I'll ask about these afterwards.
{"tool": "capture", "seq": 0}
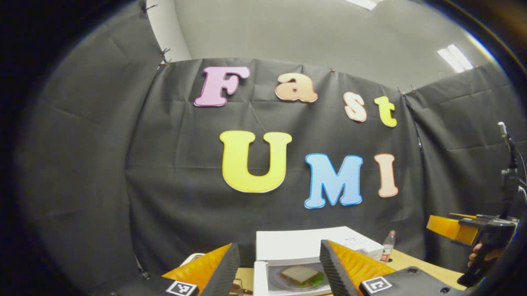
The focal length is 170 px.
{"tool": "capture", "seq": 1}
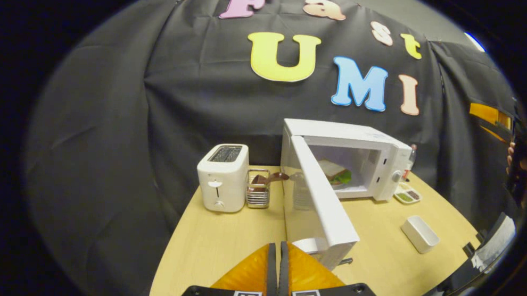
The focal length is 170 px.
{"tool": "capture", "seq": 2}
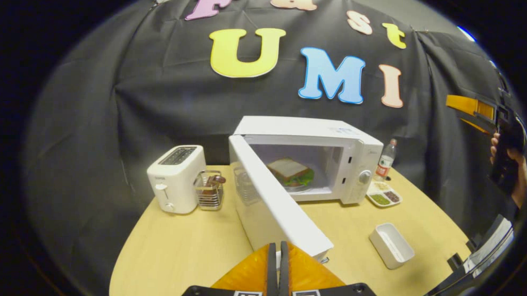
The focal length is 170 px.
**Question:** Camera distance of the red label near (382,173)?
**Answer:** Maybe 25.8 inches.

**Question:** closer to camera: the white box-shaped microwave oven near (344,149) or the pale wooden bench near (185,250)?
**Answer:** The pale wooden bench is closest.

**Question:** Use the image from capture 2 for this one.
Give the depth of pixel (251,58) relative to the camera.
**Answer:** The depth is 26.6 inches.

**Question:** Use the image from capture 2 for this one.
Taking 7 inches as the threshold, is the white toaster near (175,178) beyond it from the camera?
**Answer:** yes

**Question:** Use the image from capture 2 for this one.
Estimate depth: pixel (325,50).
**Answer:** 26.2 inches or so.

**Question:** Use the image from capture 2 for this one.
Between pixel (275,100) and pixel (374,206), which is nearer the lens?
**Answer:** I'd say pixel (374,206).

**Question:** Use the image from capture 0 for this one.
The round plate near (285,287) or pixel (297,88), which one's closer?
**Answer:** The round plate near (285,287) sits closer.

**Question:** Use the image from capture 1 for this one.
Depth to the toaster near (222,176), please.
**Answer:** The toaster near (222,176) sits about 18.3 inches away.

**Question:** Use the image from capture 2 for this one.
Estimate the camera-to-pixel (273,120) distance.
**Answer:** I'd estimate 24.1 inches.

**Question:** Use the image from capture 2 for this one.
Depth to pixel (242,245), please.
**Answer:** I'd say 15.0 inches.

